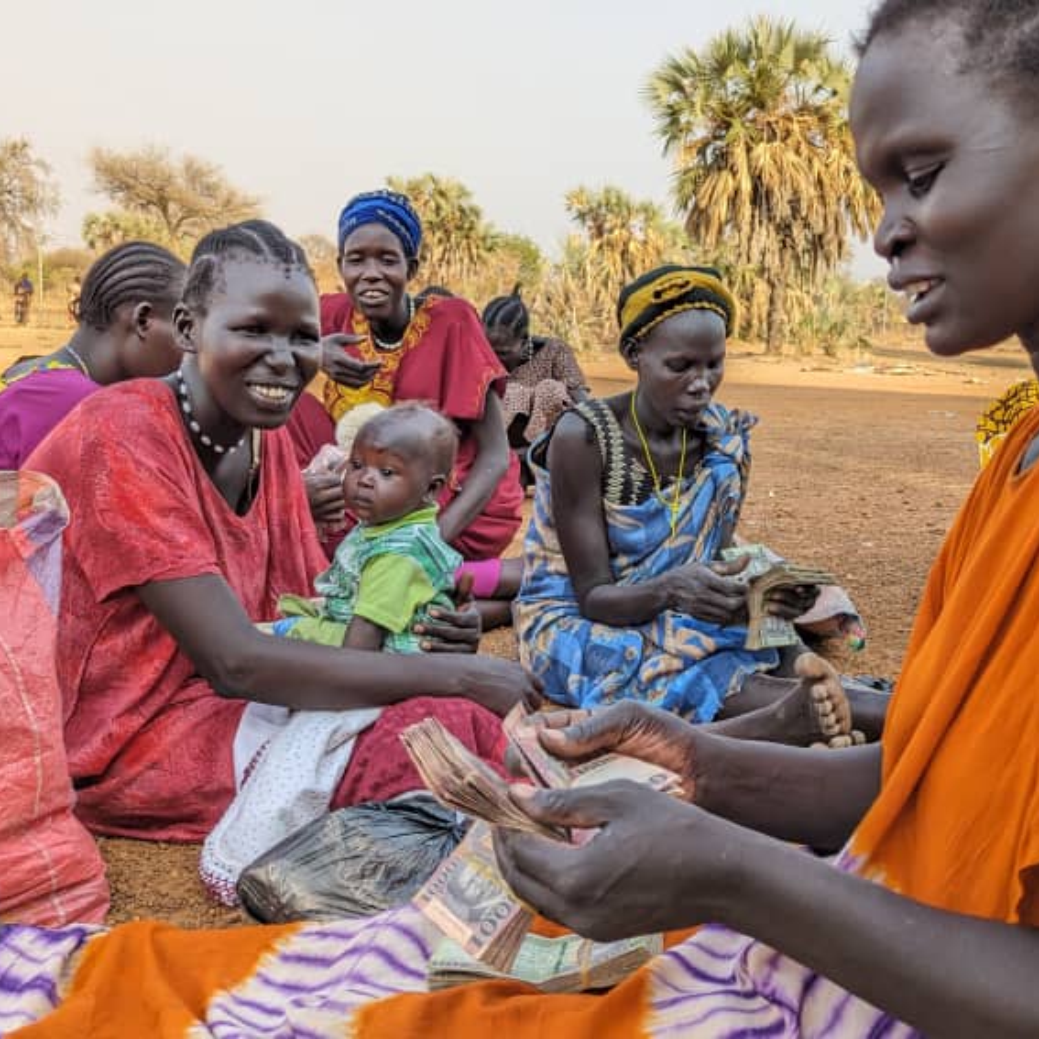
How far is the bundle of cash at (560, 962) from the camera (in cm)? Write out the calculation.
Edges: (432, 951), (656, 956)
True size ≈ 34.0 cm
Size in the image = √((656 - 432)² + (956 - 951)²) = 224 px
Focal length ≈ 1190 px
Depth = focal length × true size / size in the image = 1190 × 34.0 / 224 = 180.6 cm
